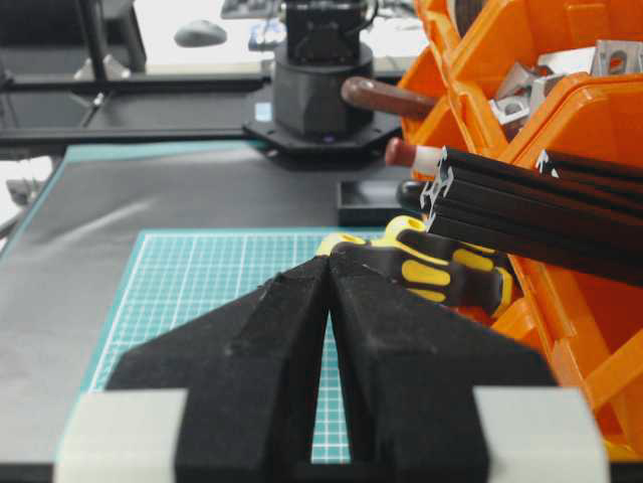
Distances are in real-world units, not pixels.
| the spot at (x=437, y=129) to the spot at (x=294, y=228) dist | 0.242 m |
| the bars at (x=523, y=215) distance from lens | 0.192 m |
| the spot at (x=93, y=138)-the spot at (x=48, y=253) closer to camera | the spot at (x=48, y=253) |
